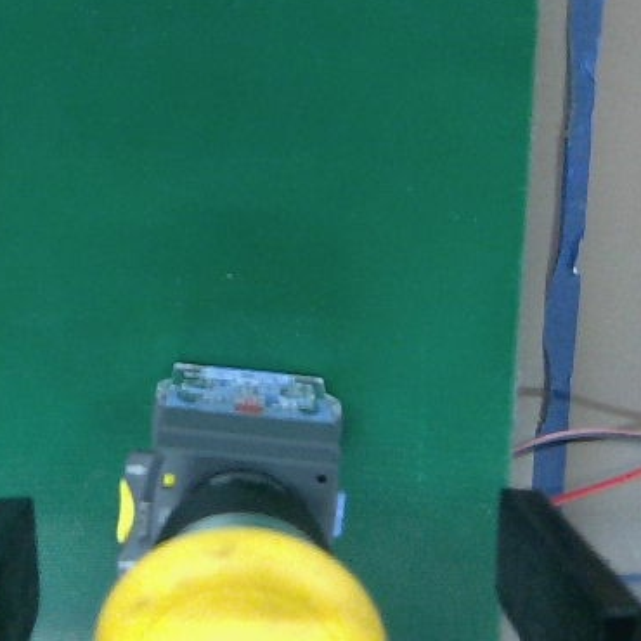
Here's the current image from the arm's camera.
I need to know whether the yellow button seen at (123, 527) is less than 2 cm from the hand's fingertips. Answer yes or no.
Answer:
no
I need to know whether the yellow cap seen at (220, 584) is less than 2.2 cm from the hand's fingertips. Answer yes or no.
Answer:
no
